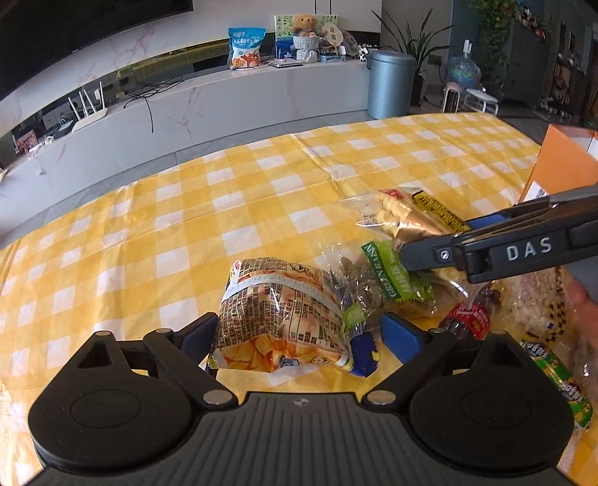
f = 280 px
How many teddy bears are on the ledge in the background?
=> One
Tell me the distance from the viewpoint to the spot near (388, 276). Round it.
=> about 16 cm
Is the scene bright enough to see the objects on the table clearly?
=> Yes, the table is well lit and the objects on it are easy to see.
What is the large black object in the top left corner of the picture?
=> A television screen
Judging by depth only, is the chip bag near (283, 318) nearer to the viewer than the point at (242, 245)? (Y/N)
=> Y
